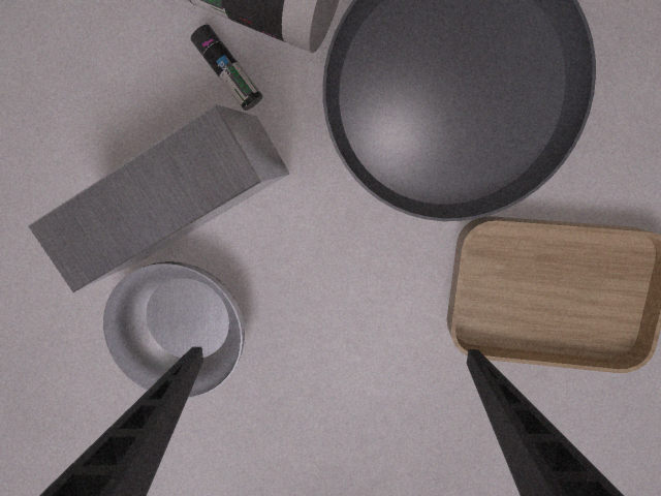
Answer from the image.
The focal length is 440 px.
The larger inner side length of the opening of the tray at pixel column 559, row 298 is 11.4 cm.
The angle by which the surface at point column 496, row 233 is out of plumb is 90°.
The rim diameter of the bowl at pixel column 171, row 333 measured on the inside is 8.9 cm.
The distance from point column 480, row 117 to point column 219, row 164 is 15.1 cm.
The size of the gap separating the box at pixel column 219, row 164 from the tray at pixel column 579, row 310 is 11.2 cm.
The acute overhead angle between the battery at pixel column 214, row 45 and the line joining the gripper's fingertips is 52°.
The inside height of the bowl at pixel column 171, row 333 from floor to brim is 2.4 cm.
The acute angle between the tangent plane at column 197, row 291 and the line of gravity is 90°.
